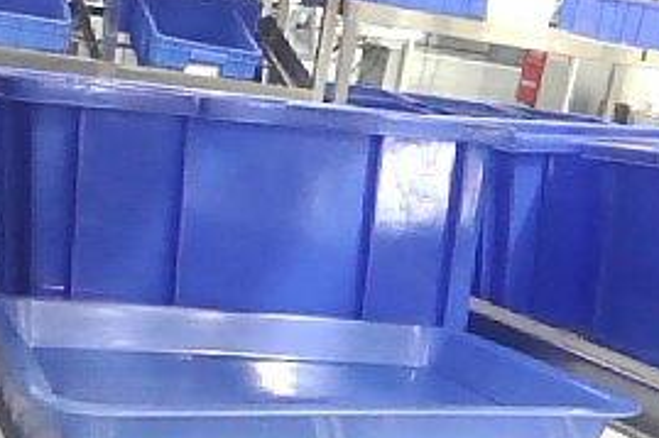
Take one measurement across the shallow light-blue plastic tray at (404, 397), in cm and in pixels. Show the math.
Actual size ≈ 32.8 cm
Opposite edges: (9, 374), (635, 412)
Apparent size = √((635 - 9)² + (412 - 374)²) = 627 px
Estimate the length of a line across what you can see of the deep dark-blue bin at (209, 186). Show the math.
Actual size ≈ 13.9 cm
Opposite edges: (200, 308), (217, 95)
Apparent size = √((217 - 200)² + (308 - 95)²) = 214 px
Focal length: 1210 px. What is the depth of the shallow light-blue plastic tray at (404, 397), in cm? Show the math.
Depth = focal length × actual size / apparent size = 1210 × 32.8 / 627 = 63.3 cm
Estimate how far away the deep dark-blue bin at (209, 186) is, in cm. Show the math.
Depth = focal length × actual size / apparent size = 1210 × 13.9 / 214 = 78.6 cm
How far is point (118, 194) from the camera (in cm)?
77.4
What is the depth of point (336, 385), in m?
0.719
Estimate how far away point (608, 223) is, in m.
0.966
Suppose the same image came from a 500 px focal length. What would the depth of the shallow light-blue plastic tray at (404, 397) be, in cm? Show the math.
Depth = focal length × actual size / apparent size = 500 × 32.8 / 627 = 26.2 cm
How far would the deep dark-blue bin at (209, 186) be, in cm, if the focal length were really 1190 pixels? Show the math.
Depth = focal length × actual size / apparent size = 1190 × 13.9 / 214 = 77.3 cm
